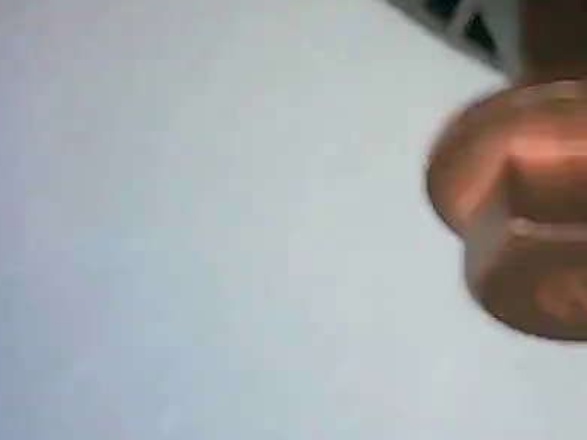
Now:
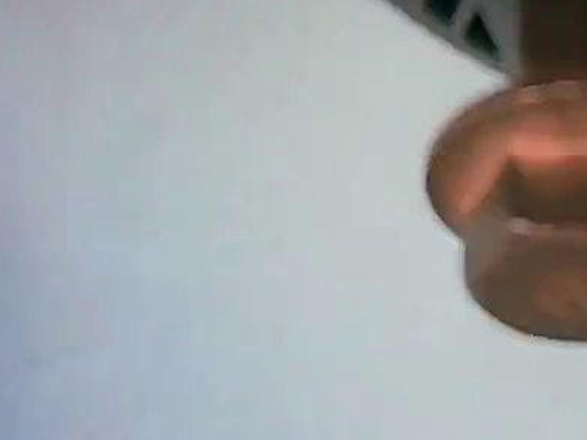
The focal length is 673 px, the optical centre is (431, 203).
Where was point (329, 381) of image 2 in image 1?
[385, 432]
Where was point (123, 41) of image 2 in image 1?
[116, 149]
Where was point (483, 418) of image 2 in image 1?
[538, 438]
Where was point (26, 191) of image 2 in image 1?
[63, 312]
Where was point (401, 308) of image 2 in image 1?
[436, 348]
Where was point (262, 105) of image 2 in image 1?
[259, 182]
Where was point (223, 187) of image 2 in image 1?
[242, 268]
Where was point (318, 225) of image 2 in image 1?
[340, 286]
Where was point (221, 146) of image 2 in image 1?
[232, 230]
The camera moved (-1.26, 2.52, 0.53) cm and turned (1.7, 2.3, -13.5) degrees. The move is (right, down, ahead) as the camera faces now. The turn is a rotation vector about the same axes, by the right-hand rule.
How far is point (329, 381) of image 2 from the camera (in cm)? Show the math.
Match in image 1: (385, 432)
Lens distortion: small
Without the rotation = (385, 432) rotated by (-1.7, -2.3, 13.5) degrees = (302, 435)
Disparity in y = 435 - 381 = 54 px
Pixels from centre = 435 - 203 = 232 px
Depth = (focal length · move down - pixels from centre · move ahead) / disparity = (673 · 2.52 - 232 · 0.53) / 54 = (1695.96 - 122.96) / 54 = 1573 / 54 = 29.1 cm
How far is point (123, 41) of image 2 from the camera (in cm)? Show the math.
Match in image 1: (116, 149)
Lens distortion: small
Without the rotation = (116, 149) rotated by (-1.7, -2.3, 13.5) degrees = (103, 92)
Disparity in y = 92 - 41 = 51 px
Pixels from centre = 92 - 203 = -111 px
Depth = (focal length · move down - pixels from centre · move ahead) / disparity = (673 · 2.52 - (-111) · 0.53) / 51 = (1695.96 - (-58.83)) / 51 = 1754.79 / 51 = 34.4 cm
